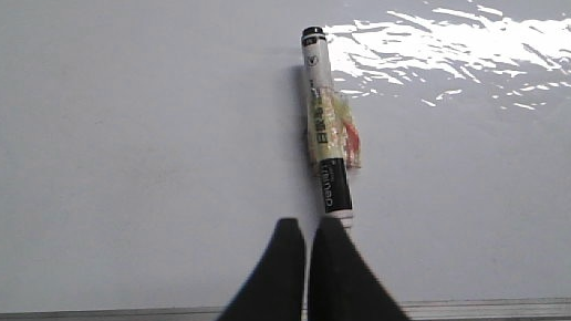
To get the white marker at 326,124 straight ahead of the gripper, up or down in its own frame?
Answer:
down
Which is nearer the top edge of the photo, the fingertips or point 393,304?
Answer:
The fingertips
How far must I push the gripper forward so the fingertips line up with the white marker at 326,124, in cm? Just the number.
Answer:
17.8
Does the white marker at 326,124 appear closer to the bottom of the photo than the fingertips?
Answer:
No
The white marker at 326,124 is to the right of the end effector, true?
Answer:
Yes
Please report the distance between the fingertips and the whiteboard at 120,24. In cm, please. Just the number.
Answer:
27.3
